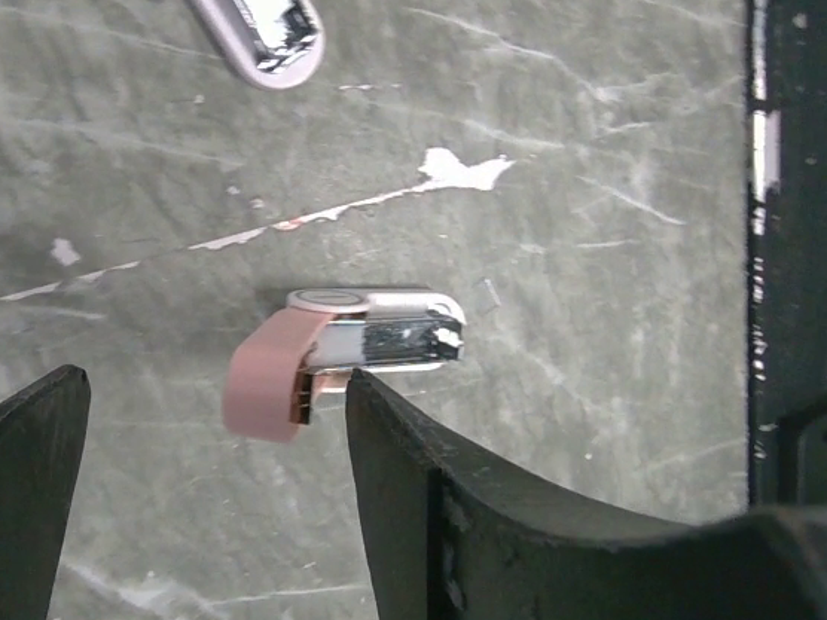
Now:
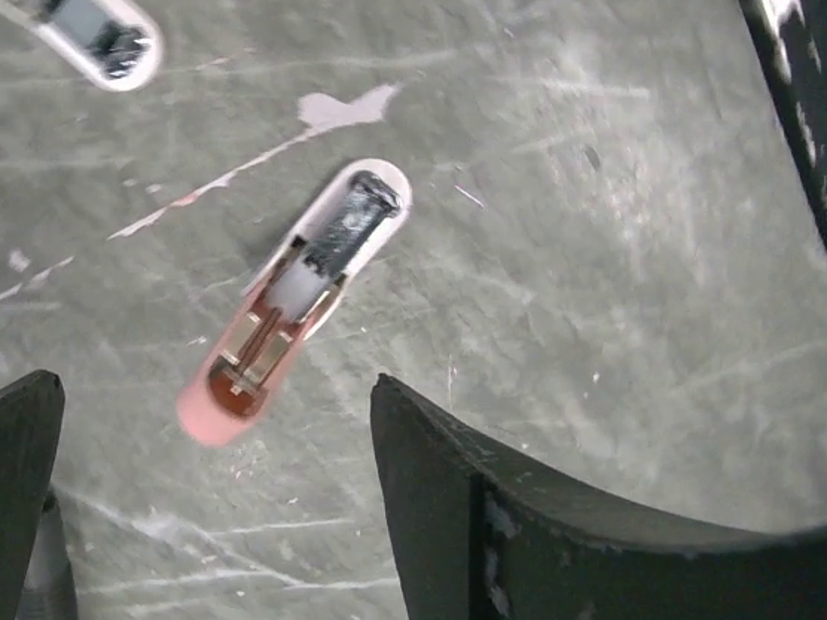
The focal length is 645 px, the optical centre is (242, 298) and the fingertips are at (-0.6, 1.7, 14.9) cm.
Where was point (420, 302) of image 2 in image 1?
[476, 371]
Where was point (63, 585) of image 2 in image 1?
out of view
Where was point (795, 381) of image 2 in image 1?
[707, 472]
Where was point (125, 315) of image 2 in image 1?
[183, 342]
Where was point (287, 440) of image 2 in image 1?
[321, 500]
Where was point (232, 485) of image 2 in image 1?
[250, 547]
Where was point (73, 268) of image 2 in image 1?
[135, 275]
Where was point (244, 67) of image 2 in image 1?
[386, 101]
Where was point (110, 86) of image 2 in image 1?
[255, 79]
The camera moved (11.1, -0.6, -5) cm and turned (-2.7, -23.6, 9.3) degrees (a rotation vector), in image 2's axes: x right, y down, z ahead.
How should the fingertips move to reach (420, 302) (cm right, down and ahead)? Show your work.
Match in image 1: (476, 371)
Lens distortion: small
With the camera's turn undone = (476, 371) rotated by (2.7, 23.6, -9.3) degrees = (862, 281)
Parallax in x = 862 - 420 = 442 px
Pixels from centre = 862 - 242 = 620 px
Depth = (focal length · move right - pixels from centre · move ahead) / parallax = (645 · 11.1 - 620 · (-5)) / 442 = (7159.5 - (-3100)) / 442 = 10259.5 / 442 = 23.2 cm
Right of the camera = (x - centre x) · depth / focal length = (420 - 242) · 23.2 / 645 = 6.4 cm
Down from the camera = (y - centre y) · depth / focal length = (302 - 298) · 23.2 / 645 = 0.1 cm
From the fingertips = (right, down, depth) - fingertips = (6.4, 0.1, 23.2) - (-0.6, 1.7, 14.9) = (7.0, -1.6, 8.3) cm
Between the fingers? no
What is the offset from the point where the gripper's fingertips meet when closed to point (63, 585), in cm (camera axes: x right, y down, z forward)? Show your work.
Match in image 1: out of view, so can't triangulate
Estimated depth ≈ 26.0 cm
Right of the camera ≈ -7.3 cm
Down from the camera ≈ 11.7 cm
From the fingertips = (right, down, depth) - fingertips = (-7.3, 11.7, 26.0) - (-0.6, 1.7, 14.9) = (-6.7, 10.0, 11.1) cm
Between the fingers? no
